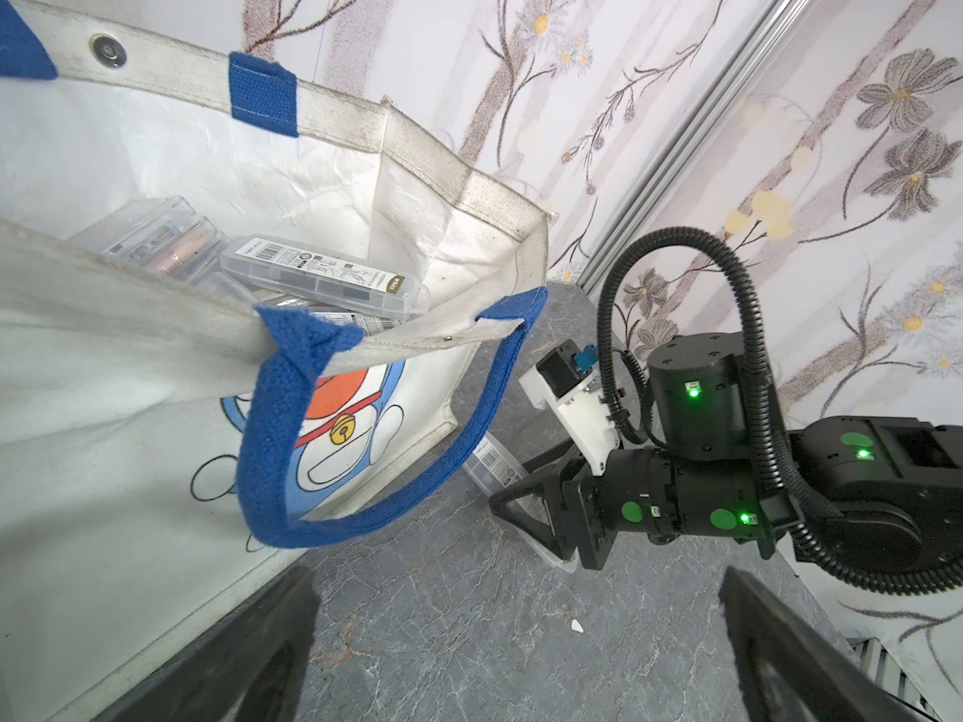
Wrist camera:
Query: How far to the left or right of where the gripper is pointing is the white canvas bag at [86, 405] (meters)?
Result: left by 0.125 meters
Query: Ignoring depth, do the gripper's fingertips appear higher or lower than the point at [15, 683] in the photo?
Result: higher
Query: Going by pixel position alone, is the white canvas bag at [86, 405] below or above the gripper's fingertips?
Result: above
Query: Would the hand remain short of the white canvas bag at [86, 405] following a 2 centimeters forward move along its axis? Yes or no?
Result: yes
